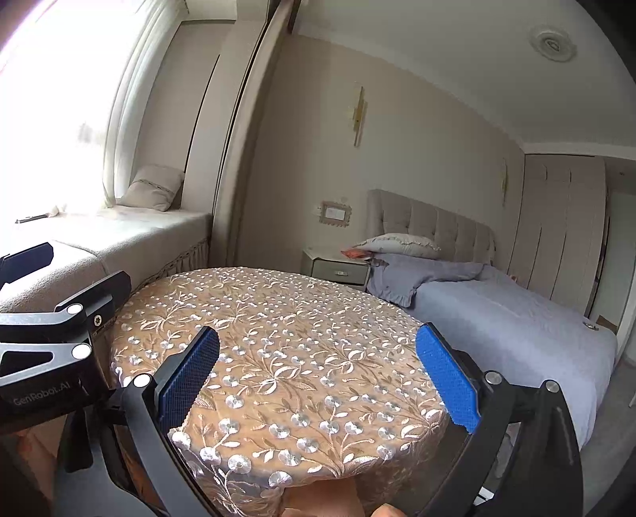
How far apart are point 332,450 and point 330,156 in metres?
2.07

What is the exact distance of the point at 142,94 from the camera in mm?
1063

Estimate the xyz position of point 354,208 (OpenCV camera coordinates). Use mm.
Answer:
(328, -463, 2124)

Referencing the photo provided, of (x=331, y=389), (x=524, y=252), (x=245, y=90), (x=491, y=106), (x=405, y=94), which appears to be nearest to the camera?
(x=331, y=389)

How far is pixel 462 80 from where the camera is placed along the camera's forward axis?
202.5 cm

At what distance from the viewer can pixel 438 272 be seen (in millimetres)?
1518

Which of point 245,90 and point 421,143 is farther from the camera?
point 421,143

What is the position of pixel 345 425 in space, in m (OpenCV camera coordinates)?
(0.036, 0.211, 0.263)

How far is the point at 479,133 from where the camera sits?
2.23 meters

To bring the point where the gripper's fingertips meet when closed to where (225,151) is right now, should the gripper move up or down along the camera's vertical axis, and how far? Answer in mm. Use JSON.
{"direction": "up", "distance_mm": 738}

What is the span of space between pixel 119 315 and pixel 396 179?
2.30m

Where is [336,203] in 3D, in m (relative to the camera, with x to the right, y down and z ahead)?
(0.169, -0.501, 2.080)

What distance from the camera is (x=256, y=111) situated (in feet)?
4.47

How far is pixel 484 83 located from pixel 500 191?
1.59m

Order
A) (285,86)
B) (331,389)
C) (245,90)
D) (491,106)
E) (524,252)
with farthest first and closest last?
(524,252)
(491,106)
(285,86)
(245,90)
(331,389)

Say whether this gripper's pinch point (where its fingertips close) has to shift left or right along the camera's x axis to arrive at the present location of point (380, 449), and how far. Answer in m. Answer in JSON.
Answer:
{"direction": "right", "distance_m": 0.074}

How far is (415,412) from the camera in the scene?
29.2cm

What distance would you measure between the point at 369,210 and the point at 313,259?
704 mm

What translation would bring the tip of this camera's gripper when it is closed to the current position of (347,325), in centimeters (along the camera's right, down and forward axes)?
(7.1, 11.6, 43.5)

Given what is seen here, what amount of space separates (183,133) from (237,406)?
1.72 m

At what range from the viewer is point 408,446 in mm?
227

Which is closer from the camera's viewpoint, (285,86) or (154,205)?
(154,205)

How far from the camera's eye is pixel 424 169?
7.165 ft

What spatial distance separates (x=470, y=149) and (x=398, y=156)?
110.4cm

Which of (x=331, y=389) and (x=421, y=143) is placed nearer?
(x=331, y=389)

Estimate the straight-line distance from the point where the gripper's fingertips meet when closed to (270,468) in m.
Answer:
0.19

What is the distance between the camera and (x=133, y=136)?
1.17m
